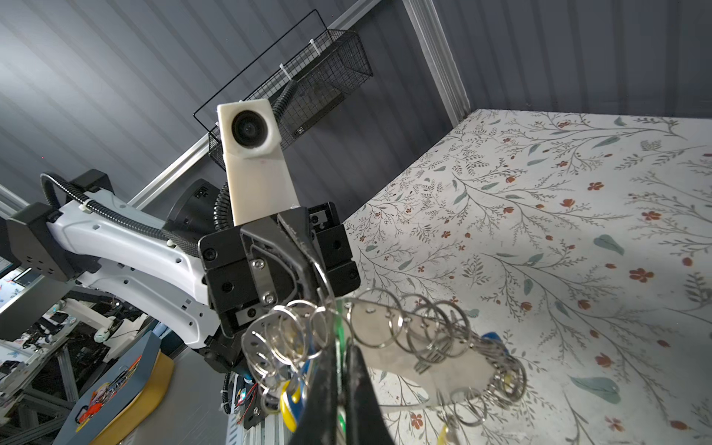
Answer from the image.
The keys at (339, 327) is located 0.4 inches from the end effector's fingertips.
